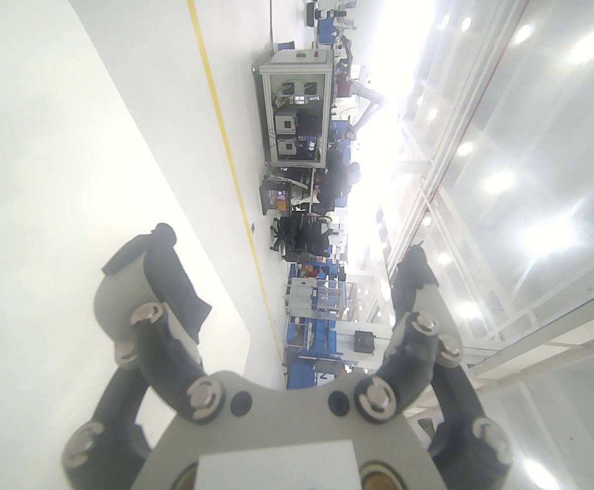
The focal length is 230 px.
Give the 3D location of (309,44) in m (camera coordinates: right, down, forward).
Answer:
(0.313, -5.112, 5.704)

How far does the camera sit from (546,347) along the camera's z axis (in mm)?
4027

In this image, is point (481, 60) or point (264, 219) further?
point (481, 60)

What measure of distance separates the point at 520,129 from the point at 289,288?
19.633 ft

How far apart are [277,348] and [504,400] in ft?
16.46

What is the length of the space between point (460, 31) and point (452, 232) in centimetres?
472.7

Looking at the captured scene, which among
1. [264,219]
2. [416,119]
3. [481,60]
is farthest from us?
[416,119]

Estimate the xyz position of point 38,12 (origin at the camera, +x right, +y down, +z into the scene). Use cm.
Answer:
(-22.0, -19.8, 18.9)

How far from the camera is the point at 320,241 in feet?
15.28

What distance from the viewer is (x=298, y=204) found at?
4006 mm

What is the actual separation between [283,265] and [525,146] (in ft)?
17.37

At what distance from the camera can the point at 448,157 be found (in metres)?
5.92

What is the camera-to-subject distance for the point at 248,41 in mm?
2382

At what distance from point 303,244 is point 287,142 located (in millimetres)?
1972

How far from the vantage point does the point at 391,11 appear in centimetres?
530.5

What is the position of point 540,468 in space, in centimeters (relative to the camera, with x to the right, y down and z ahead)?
(401.2, 368.2, 382.2)

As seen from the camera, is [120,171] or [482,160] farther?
[482,160]

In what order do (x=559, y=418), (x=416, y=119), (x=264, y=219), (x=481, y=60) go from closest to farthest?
(x=264, y=219)
(x=559, y=418)
(x=481, y=60)
(x=416, y=119)

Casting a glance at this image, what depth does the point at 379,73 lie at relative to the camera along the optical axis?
603.2cm

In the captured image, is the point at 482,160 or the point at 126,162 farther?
the point at 482,160

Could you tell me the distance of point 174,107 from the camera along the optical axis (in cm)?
134.4

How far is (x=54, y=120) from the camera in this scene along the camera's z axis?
8.15 inches

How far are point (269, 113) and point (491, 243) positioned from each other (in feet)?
17.11
